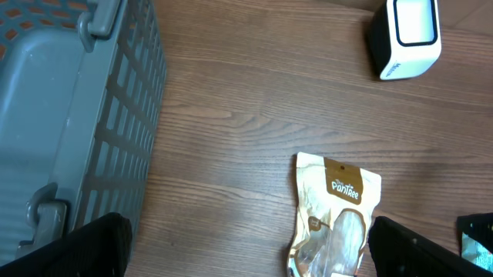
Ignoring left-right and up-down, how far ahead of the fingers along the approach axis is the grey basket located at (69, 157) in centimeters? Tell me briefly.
Roughly 5.4 cm ahead of the tips.
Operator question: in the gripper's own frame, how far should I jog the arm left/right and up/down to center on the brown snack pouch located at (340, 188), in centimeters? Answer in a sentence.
It's 13.7 cm to the right and 15.7 cm down in the gripper's frame.
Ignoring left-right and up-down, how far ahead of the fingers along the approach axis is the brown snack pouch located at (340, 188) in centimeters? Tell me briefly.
Roughly 23.1 cm ahead of the tips.
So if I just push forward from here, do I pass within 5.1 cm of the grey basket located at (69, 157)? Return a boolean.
false
